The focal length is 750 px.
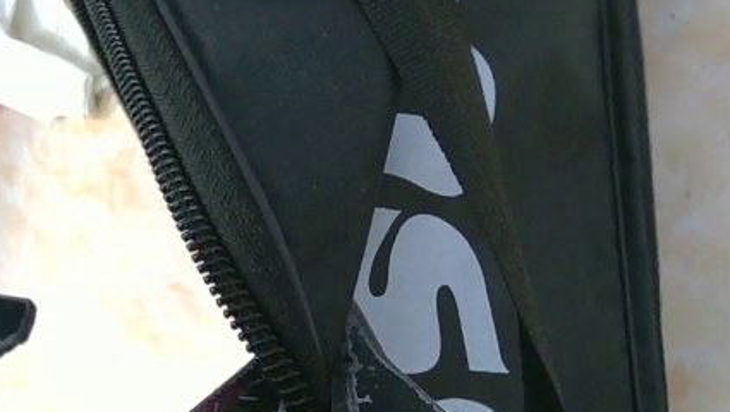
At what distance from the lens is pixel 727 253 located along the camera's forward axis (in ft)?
0.952

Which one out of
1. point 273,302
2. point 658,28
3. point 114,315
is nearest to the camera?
point 273,302

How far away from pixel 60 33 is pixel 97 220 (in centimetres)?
11.5

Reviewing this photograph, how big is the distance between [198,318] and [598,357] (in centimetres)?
23.6

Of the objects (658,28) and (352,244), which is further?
(658,28)

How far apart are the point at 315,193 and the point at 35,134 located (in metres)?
0.416

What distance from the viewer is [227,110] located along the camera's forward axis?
125 millimetres

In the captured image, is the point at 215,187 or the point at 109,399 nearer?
the point at 215,187

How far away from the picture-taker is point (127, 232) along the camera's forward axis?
0.445 m

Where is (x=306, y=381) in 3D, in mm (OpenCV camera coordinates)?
(-8, 24, 101)

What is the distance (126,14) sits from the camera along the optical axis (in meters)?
0.118

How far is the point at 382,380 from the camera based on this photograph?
0.099 m

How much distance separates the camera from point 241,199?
11.4 centimetres

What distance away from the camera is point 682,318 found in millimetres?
298

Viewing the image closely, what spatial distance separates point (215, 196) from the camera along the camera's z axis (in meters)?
0.113

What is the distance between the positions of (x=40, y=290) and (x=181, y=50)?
41.8 cm

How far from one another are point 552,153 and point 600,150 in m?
0.028

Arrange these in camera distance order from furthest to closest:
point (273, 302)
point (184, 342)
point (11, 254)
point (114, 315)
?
1. point (11, 254)
2. point (114, 315)
3. point (184, 342)
4. point (273, 302)

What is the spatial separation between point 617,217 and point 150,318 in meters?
0.281

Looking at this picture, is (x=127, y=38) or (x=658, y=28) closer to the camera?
(x=127, y=38)

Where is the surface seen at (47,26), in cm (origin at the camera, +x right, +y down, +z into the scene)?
(-18.9, -10.6, 43.4)

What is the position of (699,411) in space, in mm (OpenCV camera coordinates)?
(132, 81, 296)

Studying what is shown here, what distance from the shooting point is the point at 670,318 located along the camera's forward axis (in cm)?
30.1
